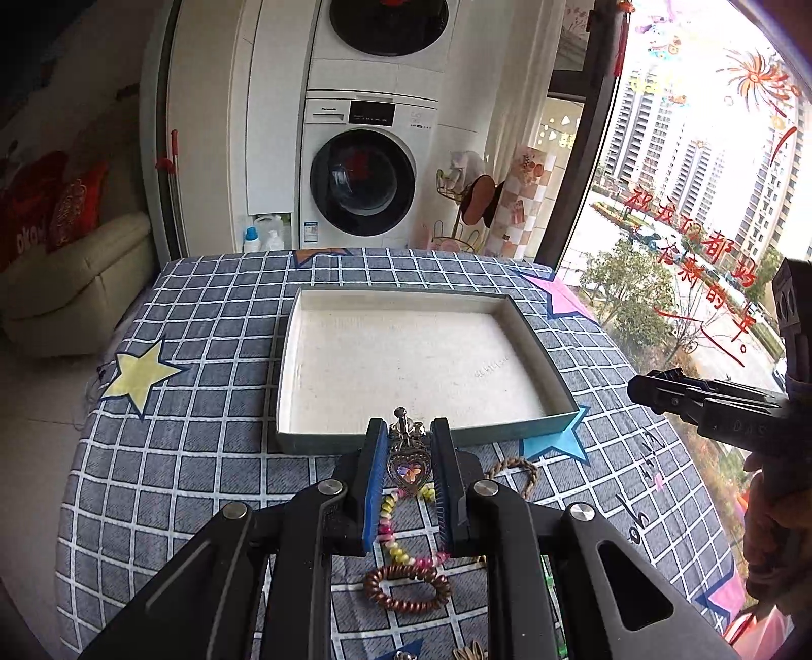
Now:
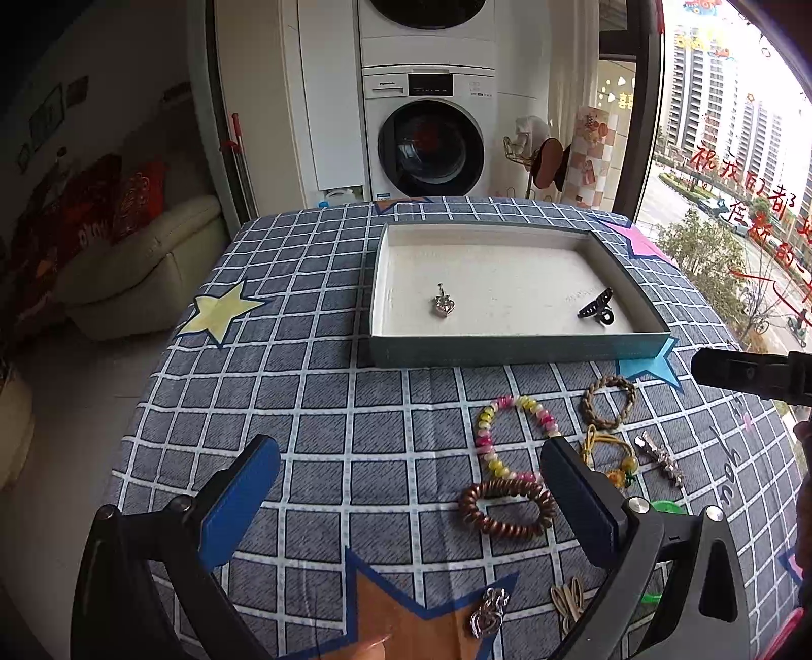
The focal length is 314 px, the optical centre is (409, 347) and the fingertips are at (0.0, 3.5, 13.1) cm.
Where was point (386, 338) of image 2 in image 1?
[291, 435]
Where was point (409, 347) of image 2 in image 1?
[313, 441]
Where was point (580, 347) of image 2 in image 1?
[483, 434]
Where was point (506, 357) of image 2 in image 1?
[408, 444]
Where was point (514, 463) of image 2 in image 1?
[414, 548]
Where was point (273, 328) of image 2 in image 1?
[190, 402]
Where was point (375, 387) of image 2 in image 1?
[285, 475]
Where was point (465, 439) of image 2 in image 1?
[368, 527]
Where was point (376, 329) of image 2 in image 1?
[284, 414]
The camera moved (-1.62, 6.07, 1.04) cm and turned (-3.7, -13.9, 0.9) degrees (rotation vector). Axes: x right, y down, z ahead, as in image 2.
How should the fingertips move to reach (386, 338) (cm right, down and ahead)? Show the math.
Same point in image 1: (291, 435)
Lens distortion: too large to triangulate
Depth by eye: about 23.6 cm
Right of the camera = (x - centre x) * depth / focal length = (386 - 409) * 23.6 / 314 = -1.7 cm
Down from the camera = (y - centre y) * depth / focal length = (338 - 347) * 23.6 / 314 = -0.7 cm
From the fingertips = (right, down, depth) - fingertips = (-1.7, -0.7, 23.6) - (0.0, 3.5, 13.1) = (-1.7, -4.2, 10.5) cm
Between the fingers? no
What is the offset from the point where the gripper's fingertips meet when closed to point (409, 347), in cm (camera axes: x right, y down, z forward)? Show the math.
Same point in image 1: (313, 441)
Lens distortion: too large to triangulate
Depth by eye: about 24.3 cm
Right of the camera = (x - centre x) * depth / focal length = (409 - 409) * 24.3 / 314 = 0.0 cm
Down from the camera = (y - centre y) * depth / focal length = (347 - 347) * 24.3 / 314 = 0.0 cm
From the fingertips = (right, down, depth) - fingertips = (0.0, 0.0, 24.3) - (0.0, 3.5, 13.1) = (0.0, -3.5, 11.2) cm
Between the fingers? no
